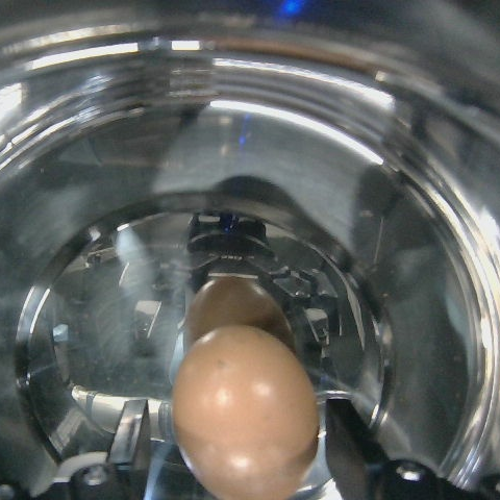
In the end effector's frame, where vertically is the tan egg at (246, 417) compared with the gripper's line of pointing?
2.4 cm up
